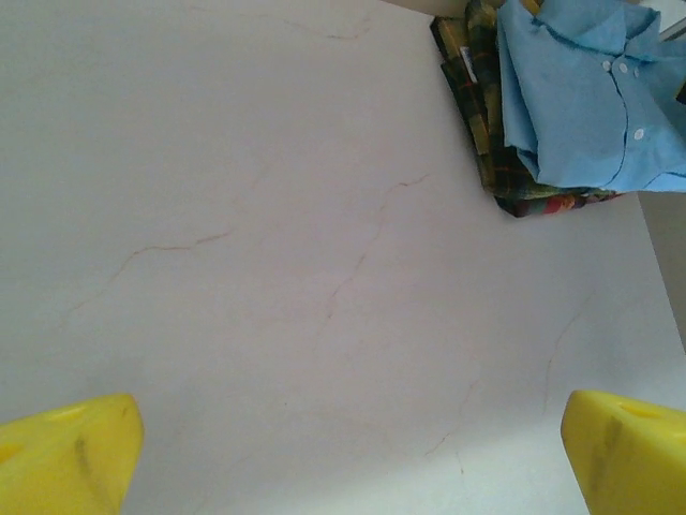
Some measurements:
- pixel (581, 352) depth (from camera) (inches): 19.5
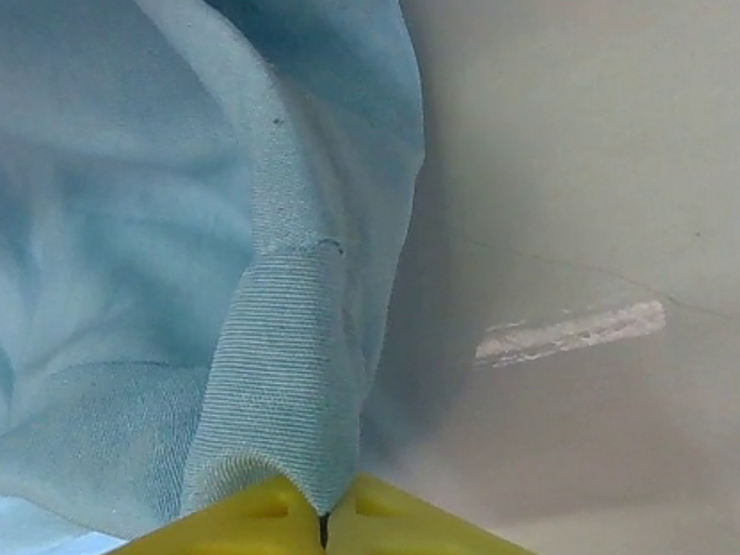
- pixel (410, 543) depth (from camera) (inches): 2.9
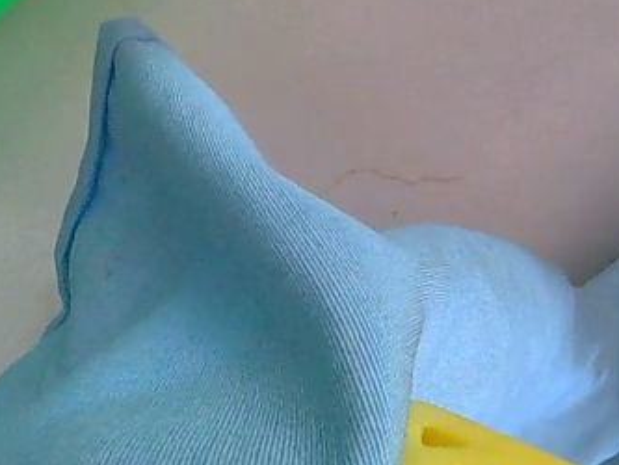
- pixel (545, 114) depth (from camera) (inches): 18.5
